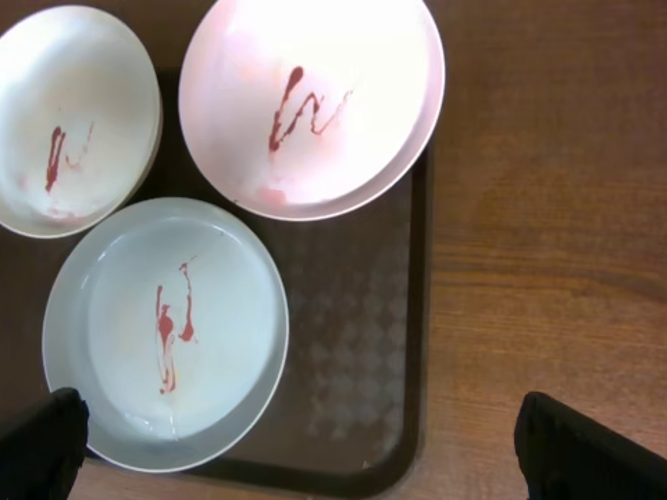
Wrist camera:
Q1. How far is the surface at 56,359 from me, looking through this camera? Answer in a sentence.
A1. Its depth is about 31.1 centimeters.

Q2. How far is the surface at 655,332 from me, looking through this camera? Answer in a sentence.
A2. Its depth is about 27.8 centimeters.

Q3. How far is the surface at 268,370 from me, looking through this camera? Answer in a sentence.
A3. Its depth is about 30.1 centimeters.

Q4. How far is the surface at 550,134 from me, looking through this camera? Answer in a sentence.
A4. Its depth is about 31.0 centimeters.

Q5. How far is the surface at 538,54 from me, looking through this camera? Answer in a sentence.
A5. Its depth is about 32.3 centimeters.

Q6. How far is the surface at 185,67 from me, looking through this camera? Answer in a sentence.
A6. Its depth is about 32.3 centimeters.

